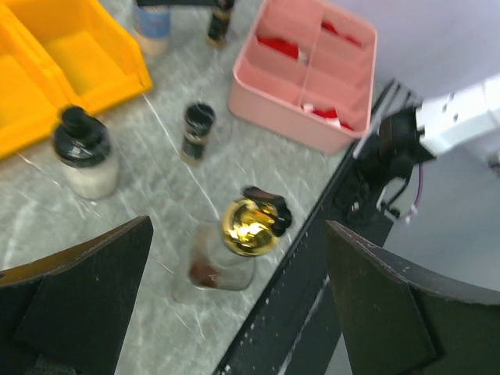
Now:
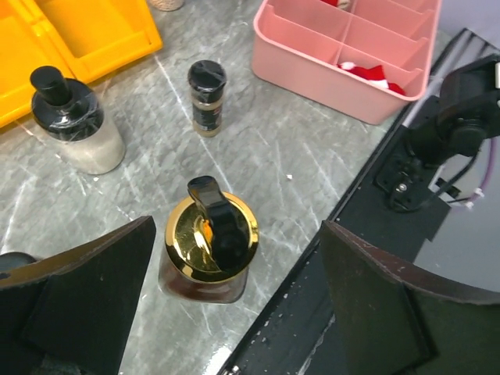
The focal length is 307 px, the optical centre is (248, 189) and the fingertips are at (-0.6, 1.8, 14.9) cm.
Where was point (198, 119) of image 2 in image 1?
[186, 150]
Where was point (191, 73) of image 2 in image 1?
[186, 113]
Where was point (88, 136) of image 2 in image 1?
[96, 164]
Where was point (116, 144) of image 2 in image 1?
[115, 172]
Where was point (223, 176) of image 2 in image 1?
[208, 199]
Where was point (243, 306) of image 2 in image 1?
[231, 312]
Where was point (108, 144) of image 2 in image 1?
[110, 171]
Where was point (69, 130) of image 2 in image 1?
[83, 159]
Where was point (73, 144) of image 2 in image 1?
[82, 171]
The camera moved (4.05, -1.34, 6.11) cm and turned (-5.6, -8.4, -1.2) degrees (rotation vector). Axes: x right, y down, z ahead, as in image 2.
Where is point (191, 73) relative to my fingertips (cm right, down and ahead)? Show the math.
Match in image 1: (186, 113)
Lens distortion: small
Without the rotation = (186, 113) rotated by (5.6, 8.4, 1.2) degrees = (233, 81)
Shift in x = 233 - 191 = 42 px
Pixels from centre = 233 - 248 = -15 px
Depth = (focal length * move right - pixels from centre * move ahead) / shift = (307 * 4.05 - (-15) * 6.11) / 42 = (1243.35 - (-91.65)) / 42 = 1335 / 42 = 31.8 cm
Right of the camera = (x - centre x) * depth / focal length = (191 - 248) * 31.8 / 307 = -5.9 cm
Down from the camera = (y - centre y) * depth / focal length = (73 - 189) * 31.8 / 307 = -12.0 cm
From the fingertips = (right, down, depth) - fingertips = (-5.9, -12.0, 31.8) - (-0.6, 1.8, 14.9) = (-5.3, -13.8, 16.9) cm
Would closing now pinch that exact spot? no
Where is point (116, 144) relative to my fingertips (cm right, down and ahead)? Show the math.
Match in image 1: (115, 172)
Lens distortion: small
Without the rotation = (115, 172) rotated by (5.6, 8.4, 1.2) degrees = (165, 141)
Shift in x = 165 - 116 = 49 px
Pixels from centre = 165 - 248 = -83 px
Depth = (focal length * move right - pixels from centre * move ahead) / shift = (307 * 4.05 - (-83) * 6.11) / 49 = (1243.35 - (-507.13)) / 49 = 1750.48 / 49 = 35.7 cm
Right of the camera ≈ -15.6 cm
Down from the camera ≈ -5.2 cm
From the fingertips = (right, down, depth) - fingertips = (-15.6, -5.2, 35.7) - (-0.6, 1.8, 14.9) = (-15.0, -7.0, 20.8) cm
Would closing now pinch that exact spot? no
